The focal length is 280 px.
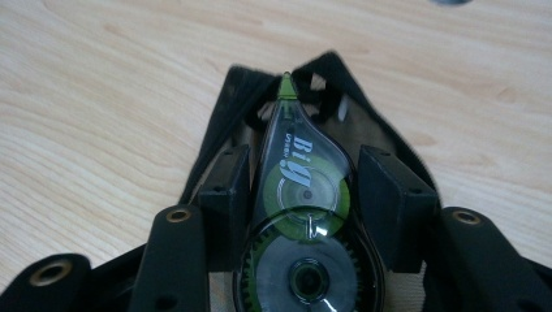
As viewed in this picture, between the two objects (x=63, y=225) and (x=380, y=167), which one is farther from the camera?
(x=63, y=225)

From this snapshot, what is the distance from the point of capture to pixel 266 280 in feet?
0.250

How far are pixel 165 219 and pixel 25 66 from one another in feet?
0.966

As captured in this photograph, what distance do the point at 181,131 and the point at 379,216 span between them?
17.0 cm

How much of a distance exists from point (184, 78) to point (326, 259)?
0.204 meters

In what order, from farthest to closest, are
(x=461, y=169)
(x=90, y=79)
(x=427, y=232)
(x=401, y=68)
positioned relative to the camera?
(x=90, y=79) → (x=401, y=68) → (x=461, y=169) → (x=427, y=232)

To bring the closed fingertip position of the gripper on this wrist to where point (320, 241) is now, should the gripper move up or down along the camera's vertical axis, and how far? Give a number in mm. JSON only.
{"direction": "down", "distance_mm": 17}

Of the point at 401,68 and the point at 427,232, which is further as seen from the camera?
the point at 401,68

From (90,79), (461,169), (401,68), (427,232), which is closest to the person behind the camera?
(427,232)

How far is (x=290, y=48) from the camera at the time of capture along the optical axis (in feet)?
0.790

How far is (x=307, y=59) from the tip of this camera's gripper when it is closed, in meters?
0.151

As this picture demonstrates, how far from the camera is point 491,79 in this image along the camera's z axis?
21.2 centimetres

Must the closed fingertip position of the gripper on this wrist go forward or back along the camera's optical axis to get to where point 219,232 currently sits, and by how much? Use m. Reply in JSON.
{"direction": "back", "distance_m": 0.041}

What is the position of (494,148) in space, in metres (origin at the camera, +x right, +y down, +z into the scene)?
(0.146, -0.005, 0.188)

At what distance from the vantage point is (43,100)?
0.778ft

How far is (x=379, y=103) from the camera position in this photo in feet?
0.690

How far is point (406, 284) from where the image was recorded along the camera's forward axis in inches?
6.16

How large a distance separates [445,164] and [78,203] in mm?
250

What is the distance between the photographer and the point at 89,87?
23.9 centimetres

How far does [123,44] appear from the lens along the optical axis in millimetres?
259

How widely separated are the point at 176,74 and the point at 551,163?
27.7cm

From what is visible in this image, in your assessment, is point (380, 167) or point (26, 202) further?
point (26, 202)

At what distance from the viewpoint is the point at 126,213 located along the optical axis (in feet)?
0.616

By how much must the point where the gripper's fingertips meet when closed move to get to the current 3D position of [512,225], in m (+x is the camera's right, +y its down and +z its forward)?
(0.131, 0.035, 0.054)

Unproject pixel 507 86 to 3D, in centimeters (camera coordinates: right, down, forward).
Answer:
(17.1, -5.1, 20.8)

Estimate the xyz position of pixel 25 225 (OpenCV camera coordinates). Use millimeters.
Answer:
(-169, 47, 190)
